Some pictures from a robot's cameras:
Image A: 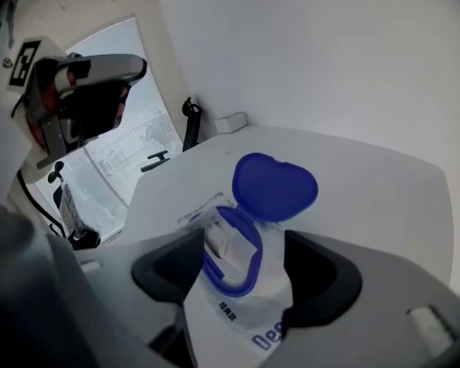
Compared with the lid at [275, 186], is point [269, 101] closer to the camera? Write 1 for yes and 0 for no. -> 0
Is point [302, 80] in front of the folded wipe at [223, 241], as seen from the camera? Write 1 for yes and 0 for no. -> 0
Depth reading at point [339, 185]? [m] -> 0.174 meters
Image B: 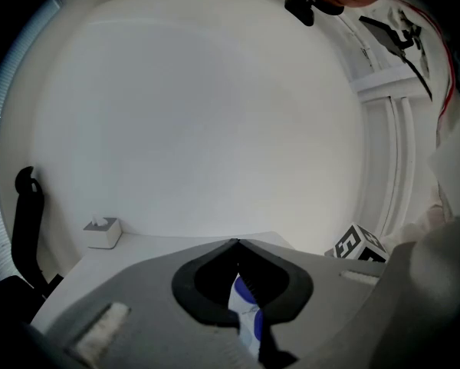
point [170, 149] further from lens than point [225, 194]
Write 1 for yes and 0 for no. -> 0
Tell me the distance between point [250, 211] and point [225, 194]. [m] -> 0.142 meters
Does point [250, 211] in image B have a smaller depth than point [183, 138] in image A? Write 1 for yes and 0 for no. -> 1
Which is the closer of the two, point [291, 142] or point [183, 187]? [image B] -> Point [183, 187]
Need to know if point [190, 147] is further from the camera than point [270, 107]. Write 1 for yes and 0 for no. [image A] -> 1
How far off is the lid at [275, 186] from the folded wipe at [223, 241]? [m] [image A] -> 0.083 meters
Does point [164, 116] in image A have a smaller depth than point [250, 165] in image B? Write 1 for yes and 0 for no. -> 0
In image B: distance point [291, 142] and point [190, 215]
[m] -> 0.550 meters
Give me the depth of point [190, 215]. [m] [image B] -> 0.441 meters
